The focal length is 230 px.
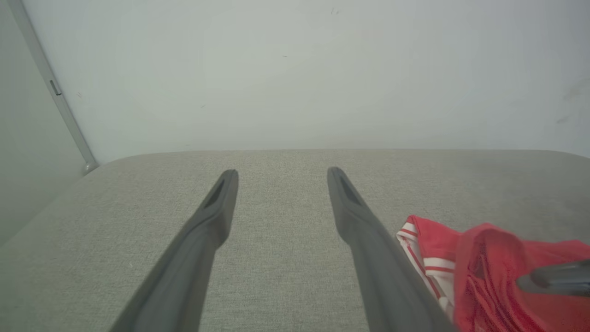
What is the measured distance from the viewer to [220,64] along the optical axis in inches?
20.72

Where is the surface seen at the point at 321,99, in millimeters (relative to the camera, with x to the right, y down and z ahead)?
(70, -150, 576)

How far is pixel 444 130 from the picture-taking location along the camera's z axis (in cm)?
63.9

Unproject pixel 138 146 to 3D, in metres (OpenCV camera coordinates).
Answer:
(-0.438, -0.032, 0.634)

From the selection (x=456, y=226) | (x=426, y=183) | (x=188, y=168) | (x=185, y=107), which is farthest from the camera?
(x=185, y=107)

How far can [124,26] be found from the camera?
47.7 cm

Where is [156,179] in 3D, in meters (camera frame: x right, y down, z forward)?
(-0.224, 0.035, 0.368)

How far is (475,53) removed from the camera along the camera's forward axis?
1.750 ft

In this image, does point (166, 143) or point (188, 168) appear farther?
point (166, 143)

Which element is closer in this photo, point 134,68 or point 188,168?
point 188,168

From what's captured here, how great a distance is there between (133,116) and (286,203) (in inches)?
20.55

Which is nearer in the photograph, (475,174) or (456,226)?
(456,226)

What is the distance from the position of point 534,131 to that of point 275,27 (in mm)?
815

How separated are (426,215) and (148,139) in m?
0.673

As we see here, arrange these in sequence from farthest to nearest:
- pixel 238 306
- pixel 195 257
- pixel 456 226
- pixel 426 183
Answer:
pixel 426 183
pixel 456 226
pixel 238 306
pixel 195 257

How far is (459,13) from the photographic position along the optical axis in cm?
48.8

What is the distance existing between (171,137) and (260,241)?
1.622 ft

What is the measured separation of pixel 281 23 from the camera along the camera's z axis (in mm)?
487

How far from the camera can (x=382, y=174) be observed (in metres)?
0.377

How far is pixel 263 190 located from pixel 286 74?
0.322 meters

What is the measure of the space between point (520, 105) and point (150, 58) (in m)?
0.974

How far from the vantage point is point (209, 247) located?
0.075m

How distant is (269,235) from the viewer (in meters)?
0.264
